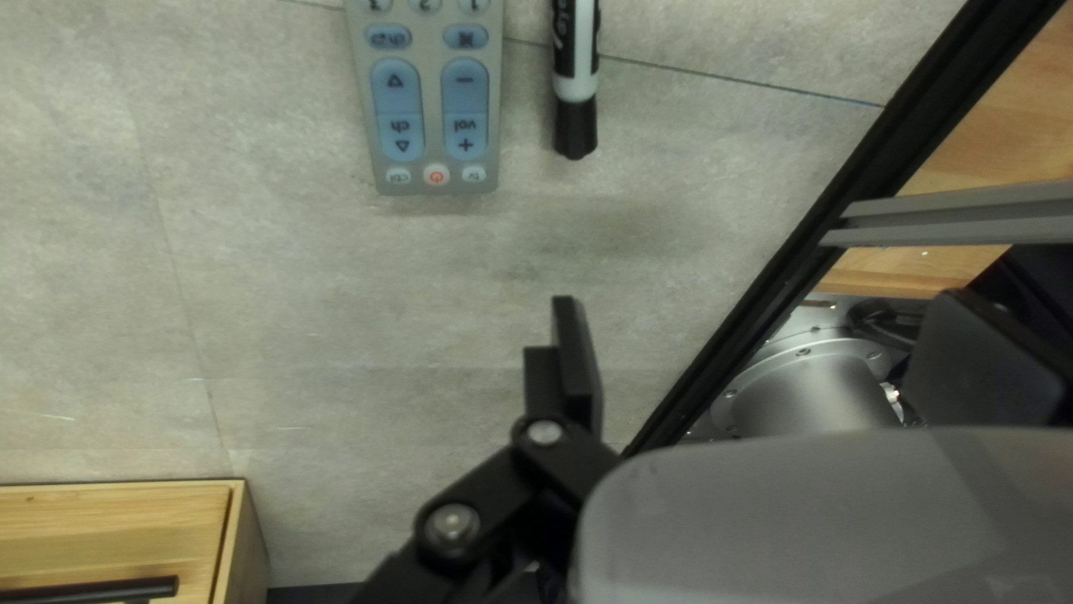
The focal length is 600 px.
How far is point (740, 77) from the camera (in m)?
0.23
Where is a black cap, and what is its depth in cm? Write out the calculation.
Pixel: (575, 114)
Edge pixels: (574, 103), (576, 159)
Size in the image = √((576 - 574)² + (159 - 103)²) = 56 px
Real size ≈ 2.2 cm
Depth = focal length · real size / size in the image = 600 · 2.2 / 56 = 23.6 cm
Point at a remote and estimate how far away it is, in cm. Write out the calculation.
Pixel: (426, 41)
Edge pixels: (361, 97), (499, 97)
Size in the image = 499 - 361 = 138 px
Real size ≈ 4.6 cm
Depth = focal length · real size / size in the image = 600 · 4.6 / 138 = 20.0 cm
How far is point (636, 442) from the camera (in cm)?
46.8
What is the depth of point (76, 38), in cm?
19.4
